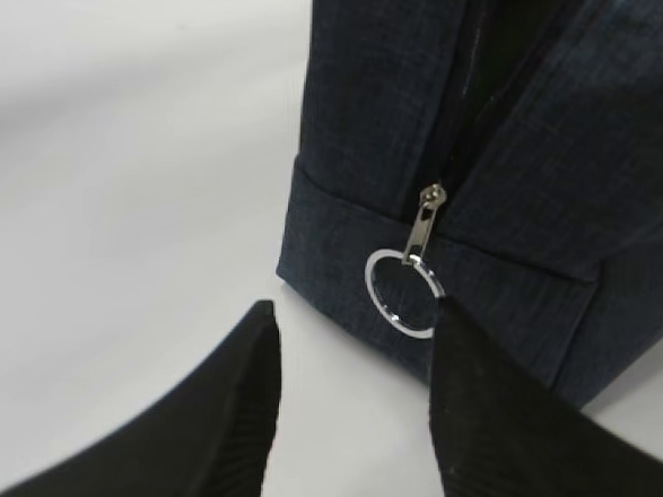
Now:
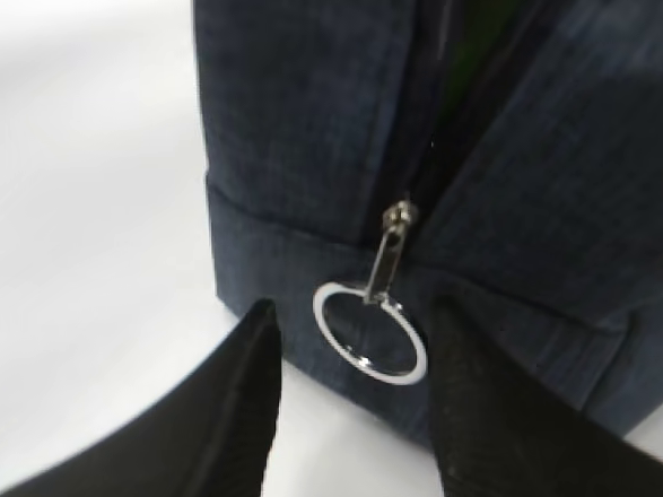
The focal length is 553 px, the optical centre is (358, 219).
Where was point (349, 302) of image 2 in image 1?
[392, 264]
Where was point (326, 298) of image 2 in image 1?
[375, 262]
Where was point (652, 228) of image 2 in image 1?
[608, 195]
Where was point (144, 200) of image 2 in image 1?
[208, 196]
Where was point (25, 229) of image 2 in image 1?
[112, 216]
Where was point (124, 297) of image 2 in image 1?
[195, 272]
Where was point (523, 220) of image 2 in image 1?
[521, 191]
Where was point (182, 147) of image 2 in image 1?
[239, 155]
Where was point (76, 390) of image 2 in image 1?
[159, 341]
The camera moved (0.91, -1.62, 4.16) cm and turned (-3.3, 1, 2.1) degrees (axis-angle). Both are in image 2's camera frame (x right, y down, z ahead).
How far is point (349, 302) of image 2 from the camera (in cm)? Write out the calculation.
Match in image 1: (392, 264)
Lens distortion: small
Without the rotation = (392, 264) rotated by (3.3, -1, -2.1) degrees = (383, 231)
Shift in y = 231 - 302 = -71 px
Pixels from centre = 231 - 219 = 12 px
Depth = (focal length * move down - pixels from centre * move ahead) / shift = (553 * (-1.62) - 12 * 4.16) / (-71) = (-895.86 - 49.92) / (-71) = -945.78 / (-71) = 13.3 cm
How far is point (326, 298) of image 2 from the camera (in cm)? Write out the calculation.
Match in image 1: (375, 262)
Lens distortion: small
Without the rotation = (375, 262) rotated by (3.3, -1, -2.1) degrees = (366, 230)
Shift in y = 230 - 298 = -68 px
Pixels from centre = 230 - 219 = 11 px
Depth = (focal length * move down - pixels from centre * move ahead) / shift = (553 * (-1.62) - 11 * 4.16) / (-68) = (-895.86 - 45.76) / (-68) = -941.62 / (-68) = 13.8 cm
